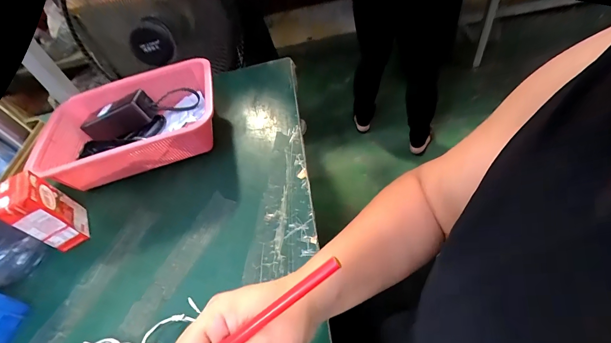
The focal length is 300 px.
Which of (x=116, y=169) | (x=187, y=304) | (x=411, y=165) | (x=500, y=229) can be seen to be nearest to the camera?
(x=500, y=229)

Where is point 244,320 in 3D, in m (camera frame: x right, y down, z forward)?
(-0.042, 0.103, 0.209)

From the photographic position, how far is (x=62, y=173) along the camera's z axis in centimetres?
46.6

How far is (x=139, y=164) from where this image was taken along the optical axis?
496 millimetres

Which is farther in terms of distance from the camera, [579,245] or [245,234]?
[245,234]

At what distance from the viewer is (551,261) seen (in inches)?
6.66

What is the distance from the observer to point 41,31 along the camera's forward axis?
1.386 m

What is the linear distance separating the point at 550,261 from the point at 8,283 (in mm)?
606

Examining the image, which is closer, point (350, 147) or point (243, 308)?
point (243, 308)

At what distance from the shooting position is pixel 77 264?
431 mm

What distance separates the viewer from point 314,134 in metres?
1.545

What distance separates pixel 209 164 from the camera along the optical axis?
0.515 metres

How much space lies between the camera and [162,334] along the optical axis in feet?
1.118

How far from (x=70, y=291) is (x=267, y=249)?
0.891ft

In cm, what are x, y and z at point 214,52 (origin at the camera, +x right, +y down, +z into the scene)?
(-24.2, -31.7, 80.4)

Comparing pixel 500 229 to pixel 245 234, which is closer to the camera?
pixel 500 229

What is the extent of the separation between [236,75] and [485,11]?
2.034 meters

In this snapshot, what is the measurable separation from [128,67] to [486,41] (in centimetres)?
223.9

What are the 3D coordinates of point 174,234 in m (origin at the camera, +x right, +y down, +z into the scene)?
(-0.185, 0.090, 0.429)

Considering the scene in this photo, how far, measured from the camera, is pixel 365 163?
1394 millimetres

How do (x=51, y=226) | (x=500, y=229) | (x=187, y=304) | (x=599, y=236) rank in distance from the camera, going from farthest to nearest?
(x=51, y=226), (x=187, y=304), (x=500, y=229), (x=599, y=236)

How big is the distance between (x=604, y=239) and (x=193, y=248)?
1.315 ft

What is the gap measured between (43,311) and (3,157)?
0.334m
